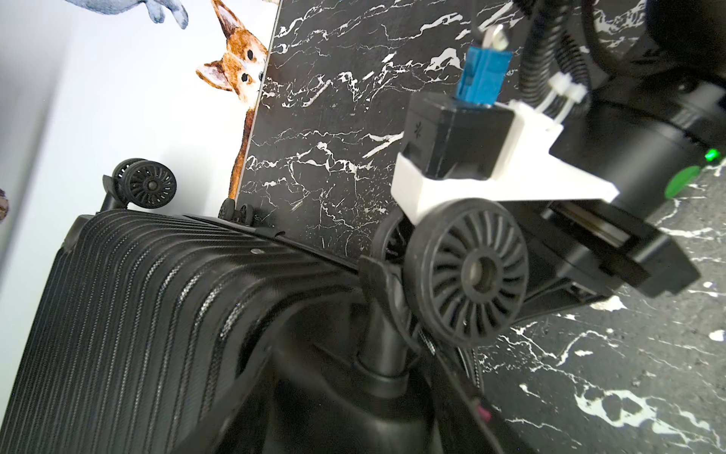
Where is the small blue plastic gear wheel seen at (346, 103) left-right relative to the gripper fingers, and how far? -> I can't spot any small blue plastic gear wheel.
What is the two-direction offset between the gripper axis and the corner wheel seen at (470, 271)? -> Right by 3.7 cm, then up by 3.7 cm
